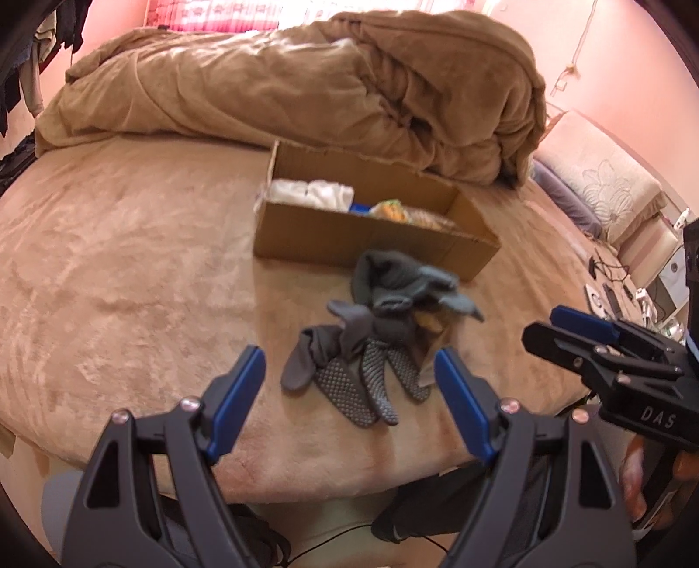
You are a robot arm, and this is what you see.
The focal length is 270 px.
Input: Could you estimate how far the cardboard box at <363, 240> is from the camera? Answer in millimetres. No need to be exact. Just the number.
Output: 229
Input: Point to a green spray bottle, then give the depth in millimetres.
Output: Green spray bottle not visible
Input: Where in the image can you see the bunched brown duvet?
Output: <306, 87>
